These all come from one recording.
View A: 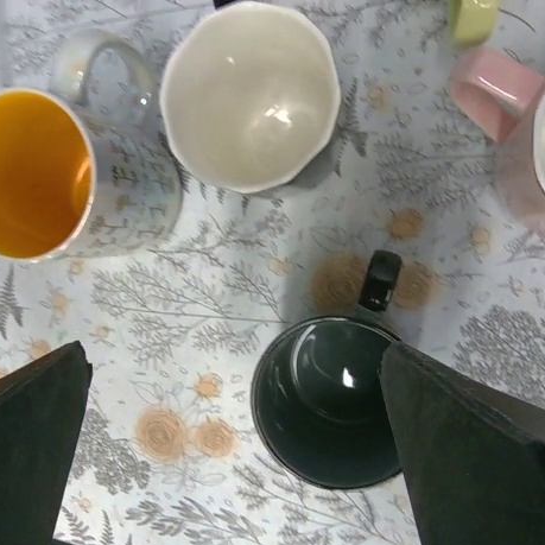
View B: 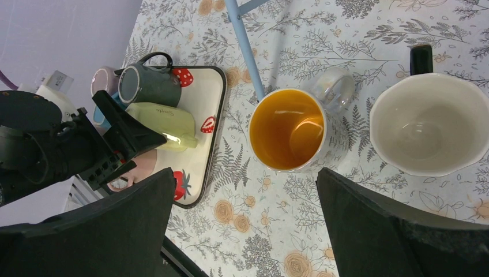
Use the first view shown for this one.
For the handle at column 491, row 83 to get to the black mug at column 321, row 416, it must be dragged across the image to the left.
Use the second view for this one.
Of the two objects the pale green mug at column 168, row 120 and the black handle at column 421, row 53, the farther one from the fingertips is the pale green mug.
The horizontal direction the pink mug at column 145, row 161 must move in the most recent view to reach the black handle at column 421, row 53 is right.
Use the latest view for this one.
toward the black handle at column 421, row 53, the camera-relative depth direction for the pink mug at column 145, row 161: closer
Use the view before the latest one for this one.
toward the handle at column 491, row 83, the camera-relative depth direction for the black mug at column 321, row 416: closer
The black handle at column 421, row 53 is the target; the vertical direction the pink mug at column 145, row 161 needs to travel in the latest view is up.
